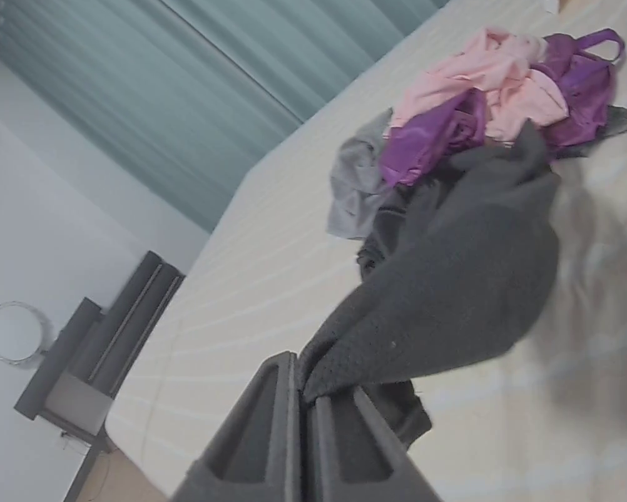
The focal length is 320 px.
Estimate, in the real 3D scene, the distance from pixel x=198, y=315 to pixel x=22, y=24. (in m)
2.79
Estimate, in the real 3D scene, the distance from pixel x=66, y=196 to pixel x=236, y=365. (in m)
2.71
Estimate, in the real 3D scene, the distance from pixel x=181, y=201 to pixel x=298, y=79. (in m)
1.67
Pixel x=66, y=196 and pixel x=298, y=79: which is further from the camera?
pixel x=66, y=196
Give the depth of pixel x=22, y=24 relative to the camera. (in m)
1.55
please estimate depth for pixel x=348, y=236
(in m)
0.53
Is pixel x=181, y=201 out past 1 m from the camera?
yes
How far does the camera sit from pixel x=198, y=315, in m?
0.93
